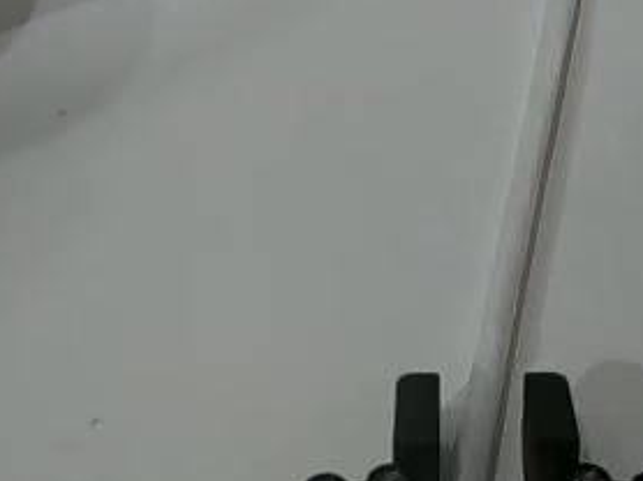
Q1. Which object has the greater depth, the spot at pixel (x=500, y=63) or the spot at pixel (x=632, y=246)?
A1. Between the spot at pixel (x=632, y=246) and the spot at pixel (x=500, y=63), the one that lies farther from the camera is the spot at pixel (x=500, y=63).

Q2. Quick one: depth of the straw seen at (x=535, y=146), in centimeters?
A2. In camera coordinates, the straw seen at (x=535, y=146) has a depth of 21.8 cm.

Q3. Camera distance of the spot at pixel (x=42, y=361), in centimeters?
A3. Measured from the camera, the spot at pixel (x=42, y=361) is 19.8 cm away.

